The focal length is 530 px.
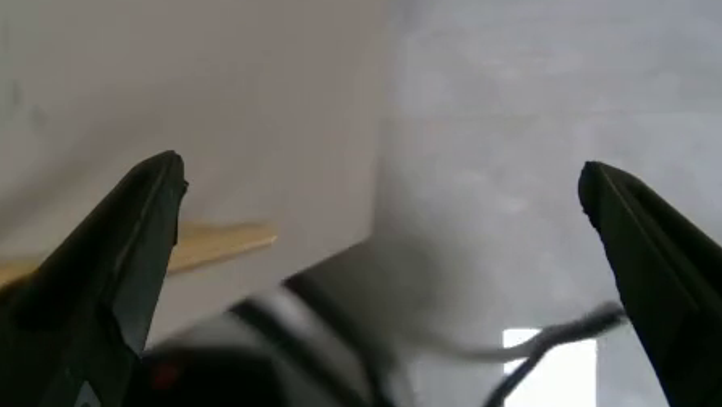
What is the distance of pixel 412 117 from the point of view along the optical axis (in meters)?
0.752

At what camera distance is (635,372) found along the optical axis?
29.36 inches

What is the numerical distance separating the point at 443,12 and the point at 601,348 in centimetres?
52.1

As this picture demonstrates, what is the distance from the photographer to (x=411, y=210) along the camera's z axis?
0.762 meters

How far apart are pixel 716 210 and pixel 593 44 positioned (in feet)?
0.902

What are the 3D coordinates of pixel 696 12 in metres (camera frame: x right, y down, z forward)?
(0.439, -0.251, 0.692)

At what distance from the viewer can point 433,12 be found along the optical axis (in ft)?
2.422

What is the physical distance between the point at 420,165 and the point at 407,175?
0.023 m

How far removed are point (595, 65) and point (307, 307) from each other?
50.1cm

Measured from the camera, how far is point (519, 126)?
0.738 metres

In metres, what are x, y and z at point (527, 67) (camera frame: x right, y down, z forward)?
(0.228, -0.188, 0.729)

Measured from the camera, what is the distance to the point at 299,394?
56.6 centimetres

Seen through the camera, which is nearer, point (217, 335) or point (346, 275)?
point (217, 335)

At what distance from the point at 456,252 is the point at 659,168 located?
29.4 centimetres

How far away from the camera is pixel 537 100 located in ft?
2.400

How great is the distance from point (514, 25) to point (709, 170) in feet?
1.059

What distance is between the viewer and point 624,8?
0.704m

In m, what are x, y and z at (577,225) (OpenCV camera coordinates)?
(0.299, 0.030, 0.743)

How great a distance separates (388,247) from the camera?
0.782m
